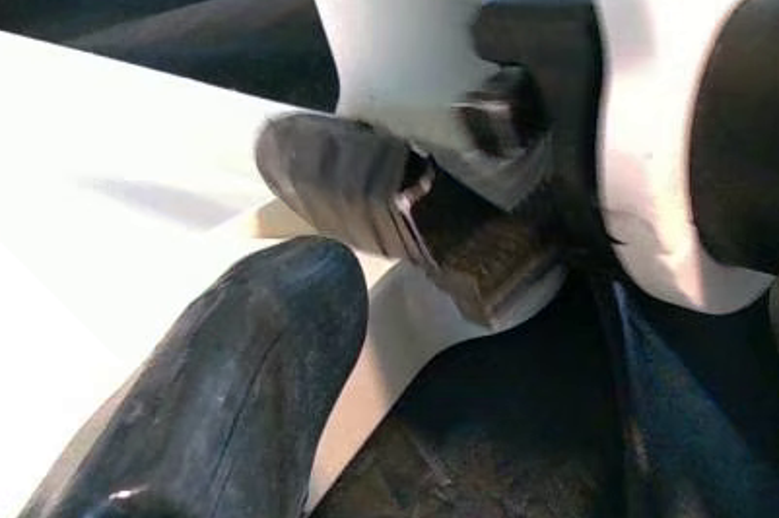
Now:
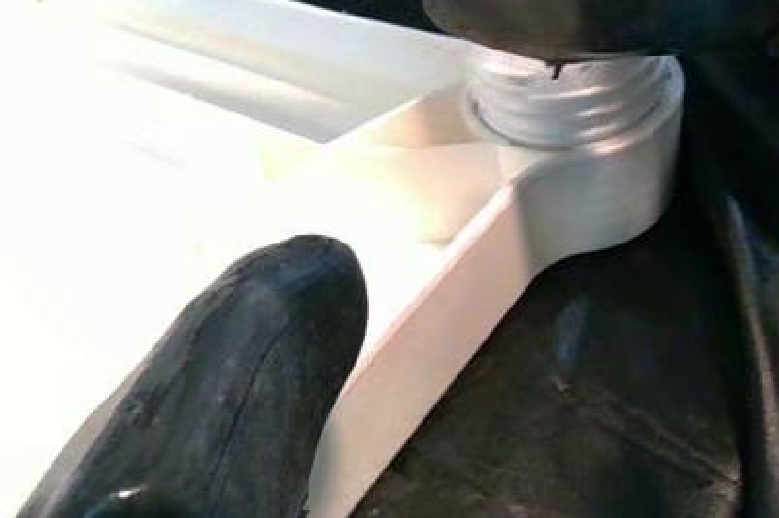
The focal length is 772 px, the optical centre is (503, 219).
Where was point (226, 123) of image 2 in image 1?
[120, 203]
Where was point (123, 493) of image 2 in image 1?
on the gripper
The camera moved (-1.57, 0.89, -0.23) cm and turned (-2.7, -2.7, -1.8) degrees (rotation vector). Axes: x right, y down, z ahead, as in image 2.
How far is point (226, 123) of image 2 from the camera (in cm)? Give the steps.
In image 1: (120, 203)
Lens distortion: small
Without the rotation = (120, 203) rotated by (2.7, 2.7, 1.8) degrees = (165, 156)
Shift in x = 165 - 226 = -61 px
Pixels from centre = 165 - 503 = -338 px
Depth = (focal length * move right - pixels from centre * move ahead) / shift = (772 * (-1.57) - (-338) * (-0.23)) / (-61) = (-1212.04 - 77.74) / (-61) = -1289.78 / (-61) = 21.1 cm
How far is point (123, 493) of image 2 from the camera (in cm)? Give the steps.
In image 1: it moves with the camera, so can't triangulate
Depth by eye ~ 5.5 cm
